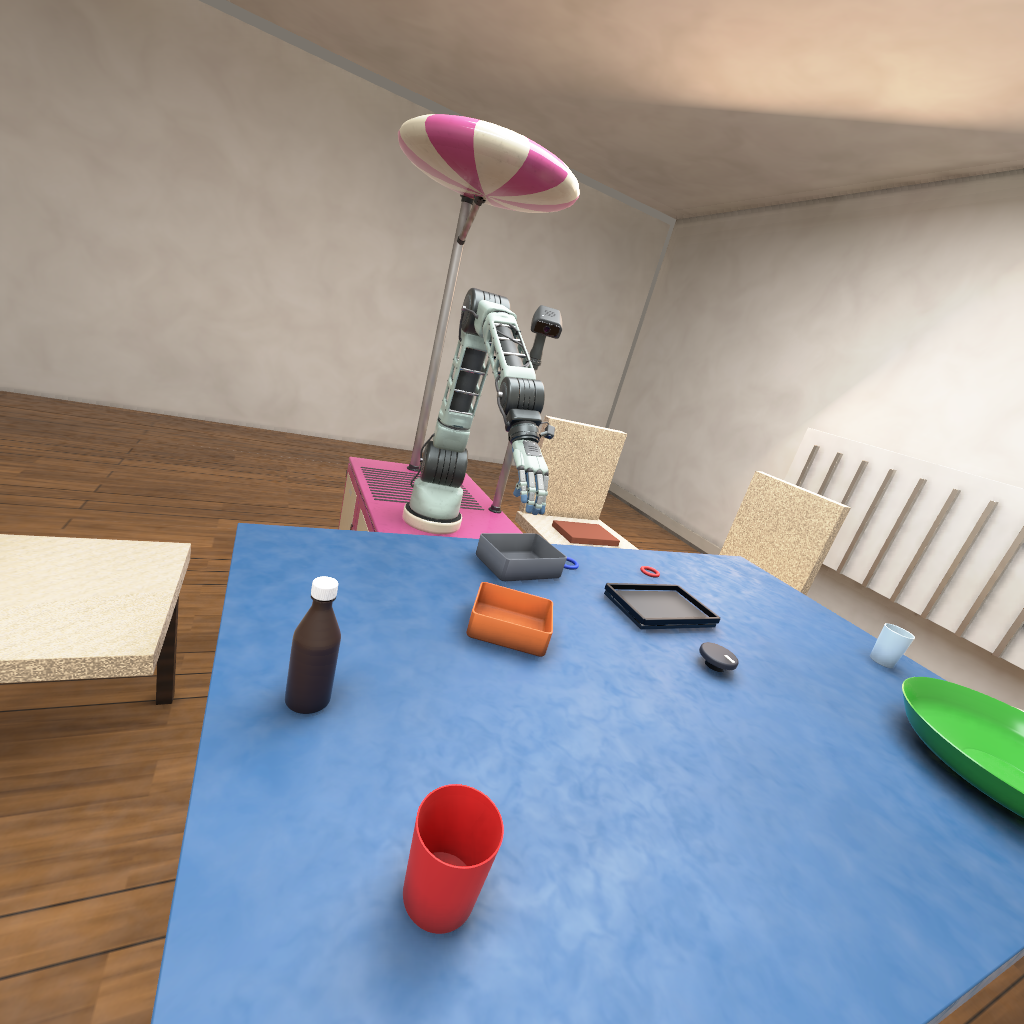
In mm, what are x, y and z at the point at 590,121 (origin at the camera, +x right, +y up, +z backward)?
(523, 2603, -3286)

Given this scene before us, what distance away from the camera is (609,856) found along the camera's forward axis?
526mm

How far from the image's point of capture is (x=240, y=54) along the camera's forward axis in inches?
129.32

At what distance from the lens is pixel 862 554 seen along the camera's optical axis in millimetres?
2867

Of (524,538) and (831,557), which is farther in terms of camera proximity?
(831,557)

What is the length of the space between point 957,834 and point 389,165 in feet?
15.540

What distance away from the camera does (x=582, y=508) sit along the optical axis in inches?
96.44

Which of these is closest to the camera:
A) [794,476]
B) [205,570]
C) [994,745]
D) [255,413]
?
[994,745]

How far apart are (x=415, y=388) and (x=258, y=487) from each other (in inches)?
77.25

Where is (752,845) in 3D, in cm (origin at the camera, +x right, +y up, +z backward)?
(28.6, -39.7, -58.7)

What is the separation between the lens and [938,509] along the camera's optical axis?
8.418ft

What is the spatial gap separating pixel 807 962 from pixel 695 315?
4.718 metres

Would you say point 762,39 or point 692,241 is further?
point 692,241

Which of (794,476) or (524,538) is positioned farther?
(794,476)

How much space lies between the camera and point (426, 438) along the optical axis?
4845mm

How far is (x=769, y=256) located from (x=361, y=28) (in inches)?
123.67

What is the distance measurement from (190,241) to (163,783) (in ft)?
12.488

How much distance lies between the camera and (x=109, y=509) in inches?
93.33

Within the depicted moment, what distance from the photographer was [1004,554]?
2.325 metres

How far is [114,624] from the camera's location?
0.998m

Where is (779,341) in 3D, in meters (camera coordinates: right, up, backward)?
(1.989, 1.268, -3.666)

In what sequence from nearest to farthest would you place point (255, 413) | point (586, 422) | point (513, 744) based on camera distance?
point (513, 744) → point (255, 413) → point (586, 422)

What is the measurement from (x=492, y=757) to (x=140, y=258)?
14.497 feet
